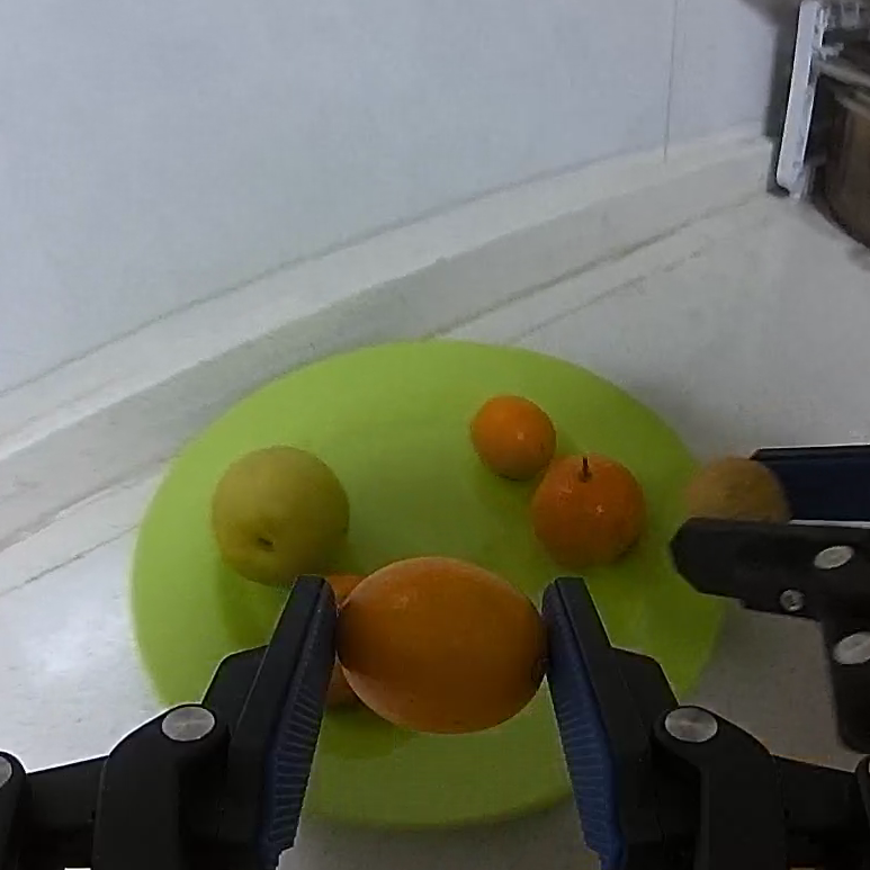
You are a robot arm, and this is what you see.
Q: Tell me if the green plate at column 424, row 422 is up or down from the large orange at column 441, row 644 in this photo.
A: up
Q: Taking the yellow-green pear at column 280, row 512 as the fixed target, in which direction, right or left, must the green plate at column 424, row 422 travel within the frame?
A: left
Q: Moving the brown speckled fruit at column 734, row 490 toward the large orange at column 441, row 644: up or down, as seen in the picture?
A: down
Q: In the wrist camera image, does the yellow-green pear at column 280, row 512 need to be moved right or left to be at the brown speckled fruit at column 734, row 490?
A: right
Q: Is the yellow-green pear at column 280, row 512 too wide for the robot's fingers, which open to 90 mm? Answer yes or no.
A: No.
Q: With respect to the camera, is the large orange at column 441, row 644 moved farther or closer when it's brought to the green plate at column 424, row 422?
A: farther
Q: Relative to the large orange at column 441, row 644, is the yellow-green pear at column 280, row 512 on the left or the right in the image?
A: left
